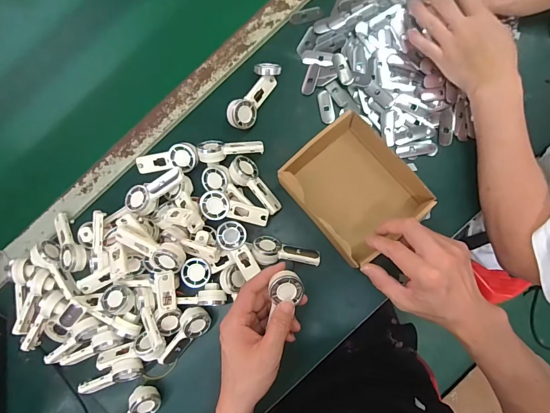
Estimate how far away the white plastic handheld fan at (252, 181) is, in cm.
48.0
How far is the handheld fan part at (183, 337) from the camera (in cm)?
46.9
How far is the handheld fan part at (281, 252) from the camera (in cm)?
47.7
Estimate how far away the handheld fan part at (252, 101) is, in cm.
49.5
